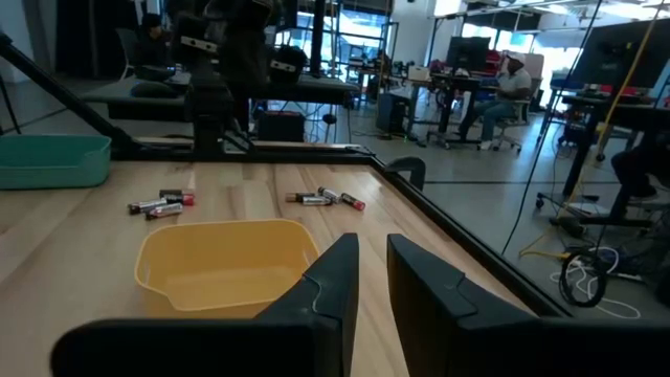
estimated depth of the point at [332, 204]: 57.6 centimeters
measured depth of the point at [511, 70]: 436.1 centimeters
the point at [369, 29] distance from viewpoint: 485.4 centimeters
